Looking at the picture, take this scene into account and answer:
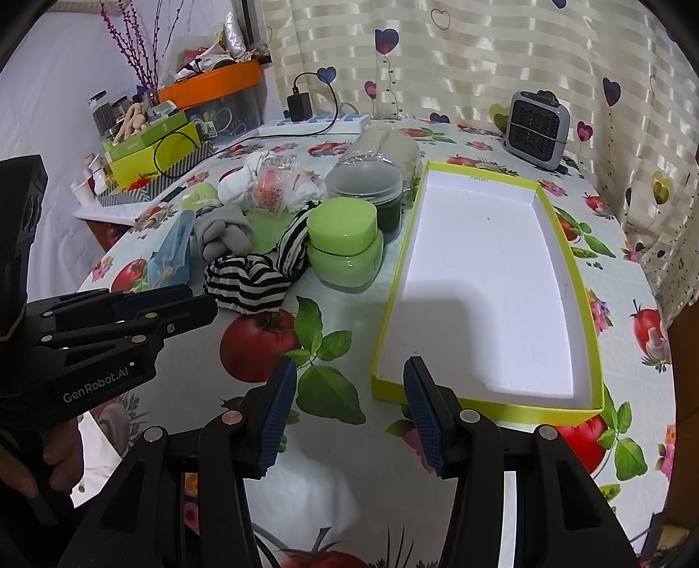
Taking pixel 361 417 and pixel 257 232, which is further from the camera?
pixel 257 232

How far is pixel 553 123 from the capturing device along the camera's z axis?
30.7 centimetres

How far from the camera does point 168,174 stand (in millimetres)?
466

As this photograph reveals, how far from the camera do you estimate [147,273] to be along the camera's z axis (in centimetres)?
27.6

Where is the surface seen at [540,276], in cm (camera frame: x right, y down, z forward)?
(17.7, -0.8, 21.2)

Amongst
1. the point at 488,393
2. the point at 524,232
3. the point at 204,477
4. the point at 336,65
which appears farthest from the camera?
the point at 336,65

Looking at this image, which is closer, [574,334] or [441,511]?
[441,511]

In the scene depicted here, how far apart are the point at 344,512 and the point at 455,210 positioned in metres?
0.294

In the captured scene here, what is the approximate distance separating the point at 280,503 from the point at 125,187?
77.9 cm

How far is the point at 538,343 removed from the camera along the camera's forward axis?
169 millimetres

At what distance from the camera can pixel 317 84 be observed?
0.546 metres

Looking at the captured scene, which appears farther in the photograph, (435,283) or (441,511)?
(435,283)

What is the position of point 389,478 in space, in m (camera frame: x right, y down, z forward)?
(0.023, 0.109, 0.127)

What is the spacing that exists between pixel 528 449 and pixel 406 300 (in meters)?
0.154

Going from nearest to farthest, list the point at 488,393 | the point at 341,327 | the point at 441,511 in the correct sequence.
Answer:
the point at 441,511 < the point at 488,393 < the point at 341,327

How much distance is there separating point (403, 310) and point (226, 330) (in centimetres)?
14.2

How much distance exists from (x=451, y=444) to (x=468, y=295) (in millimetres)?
158

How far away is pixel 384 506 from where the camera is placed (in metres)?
0.115

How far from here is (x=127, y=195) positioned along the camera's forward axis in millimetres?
455

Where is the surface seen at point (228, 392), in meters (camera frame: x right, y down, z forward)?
(-0.085, 0.076, 0.171)

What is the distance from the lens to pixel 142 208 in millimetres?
427

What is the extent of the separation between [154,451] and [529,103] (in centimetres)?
58.0

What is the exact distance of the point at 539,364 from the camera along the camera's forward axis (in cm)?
15.8
